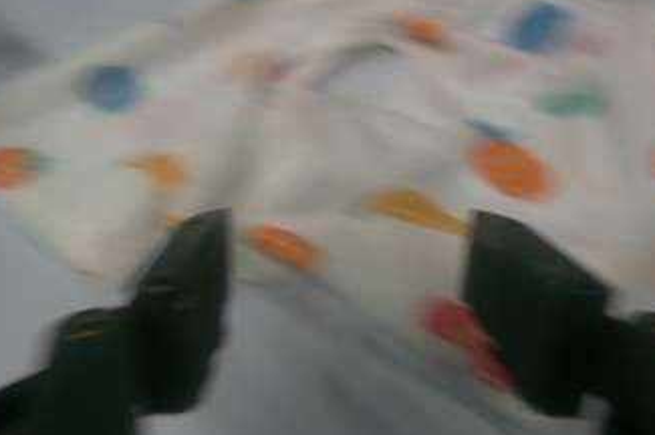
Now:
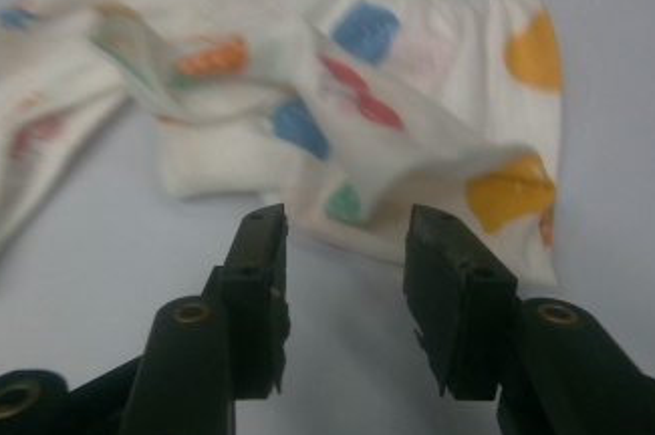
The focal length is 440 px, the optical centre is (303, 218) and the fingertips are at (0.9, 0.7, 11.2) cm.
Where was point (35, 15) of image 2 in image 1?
out of view
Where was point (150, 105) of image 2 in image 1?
[379, 63]
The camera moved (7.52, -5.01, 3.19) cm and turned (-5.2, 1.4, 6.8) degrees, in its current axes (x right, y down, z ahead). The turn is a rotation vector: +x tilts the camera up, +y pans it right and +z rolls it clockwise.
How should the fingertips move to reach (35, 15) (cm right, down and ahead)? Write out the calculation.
Match in image 1: out of view, so can't triangulate
Estimated depth ~ 19.3 cm
Right of the camera ~ -11.9 cm
Down from the camera ~ -9.1 cm
Offset = (right, down, depth) - fingertips = (-11.9, -9.1, 19.3) - (0.9, 0.7, 11.2) = (-12.8, -9.8, 8.1) cm
Between the fingers? no
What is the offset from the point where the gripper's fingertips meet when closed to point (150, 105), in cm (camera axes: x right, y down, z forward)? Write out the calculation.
Match in image 1: (379, 63)
Lens distortion: small
Corrected for the turn = (379, 63) rotated by (5.2, -1.4, -6.8) degrees = (349, 10)
Parallax in x = 349 - 150 = 199 px
Pixels from centre = 349 - 303 = 46 px
Depth = (focal length * move right - pixels from centre * move ahead) / parallax = (440 * 7.52 - 46 * 3.19) / 199 = (3308.8 - 146.74) / 199 = 3162.06 / 199 = 15.9 cm
Right of the camera = (x - centre x) * depth / focal length = (150 - 303) * 15.9 / 440 = -5.5 cm
Down from the camera = (y - centre y) * depth / focal length = (105 - 218) * 15.9 / 440 = -4.1 cm
Offset = (right, down, depth) - fingertips = (-5.5, -4.1, 15.9) - (0.9, 0.7, 11.2) = (-6.4, -4.8, 4.7) cm
Between the fingers? no
